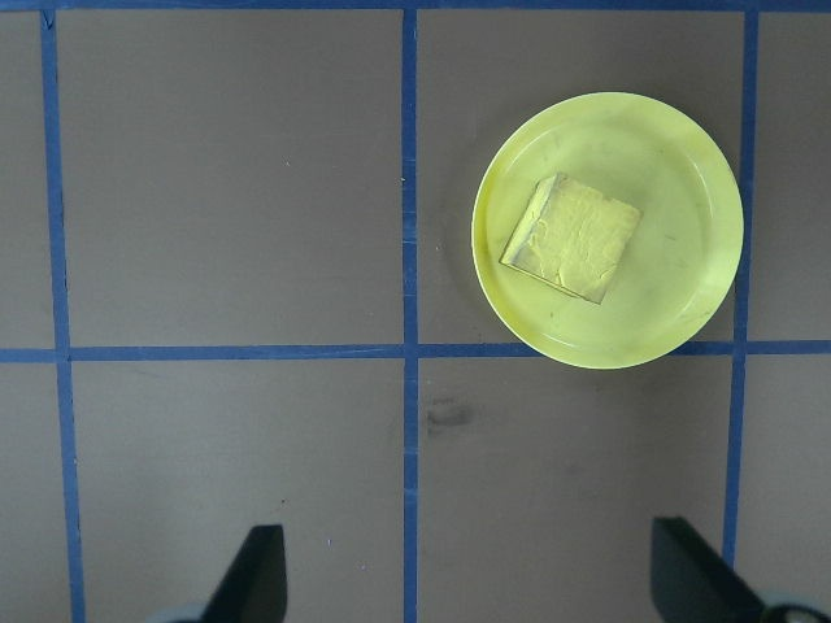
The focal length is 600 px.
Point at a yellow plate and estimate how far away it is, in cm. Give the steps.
Location: (625, 143)
Edges: (607, 92), (607, 367)
Apparent size = 367 - 92 = 275 px
Actual size ≈ 18.5 cm
Depth = focal length * actual size / apparent size = 600 * 18.5 / 275 = 40.4 cm
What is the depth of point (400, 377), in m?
0.429
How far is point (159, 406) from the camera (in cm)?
42.6
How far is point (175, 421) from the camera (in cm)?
42.7
